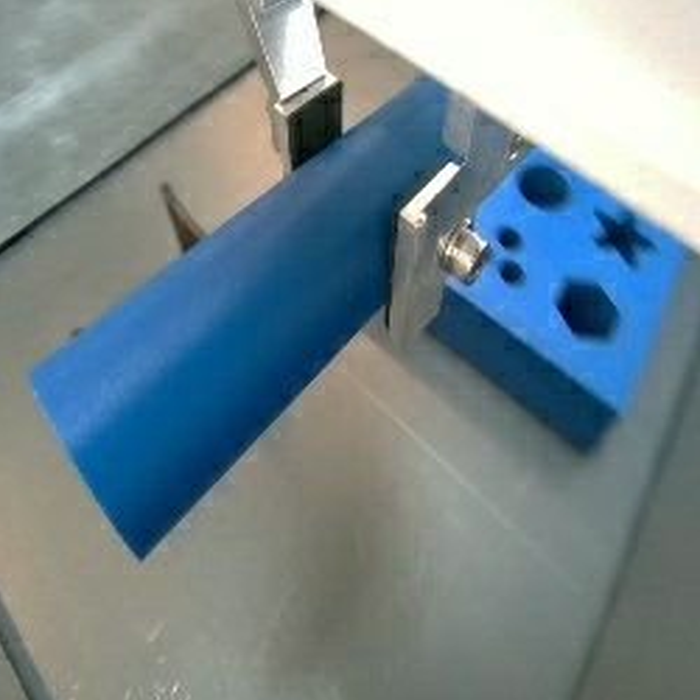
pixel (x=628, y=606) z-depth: 26.1 centimetres
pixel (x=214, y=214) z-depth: 42.4 centimetres
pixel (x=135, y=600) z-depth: 27.3 centimetres
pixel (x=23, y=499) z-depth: 30.1 centimetres
